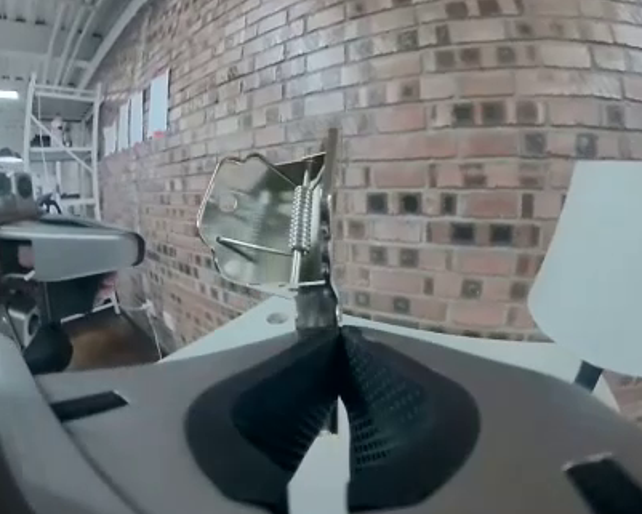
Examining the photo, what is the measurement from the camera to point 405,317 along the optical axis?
55.2 centimetres

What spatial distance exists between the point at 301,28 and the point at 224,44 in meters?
0.33

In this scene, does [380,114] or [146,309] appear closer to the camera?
[380,114]

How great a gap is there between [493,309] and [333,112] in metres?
0.57

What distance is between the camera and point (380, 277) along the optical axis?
55.7 centimetres

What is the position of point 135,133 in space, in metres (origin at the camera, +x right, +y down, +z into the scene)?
(-1.077, -0.627, 1.062)

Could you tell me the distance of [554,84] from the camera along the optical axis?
24.7cm

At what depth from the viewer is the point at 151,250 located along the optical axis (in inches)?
47.26

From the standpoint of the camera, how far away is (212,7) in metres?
0.57

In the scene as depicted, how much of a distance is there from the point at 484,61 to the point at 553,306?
1.472 feet

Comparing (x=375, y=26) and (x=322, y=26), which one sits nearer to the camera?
(x=375, y=26)

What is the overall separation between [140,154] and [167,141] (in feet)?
1.17

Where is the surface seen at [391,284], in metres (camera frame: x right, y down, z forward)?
(0.160, 0.066, 0.547)

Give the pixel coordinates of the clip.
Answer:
[266, 220]

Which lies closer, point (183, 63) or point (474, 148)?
point (474, 148)

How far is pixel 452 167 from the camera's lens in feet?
1.33

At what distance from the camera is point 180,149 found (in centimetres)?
84.1

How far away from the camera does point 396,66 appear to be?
385 millimetres
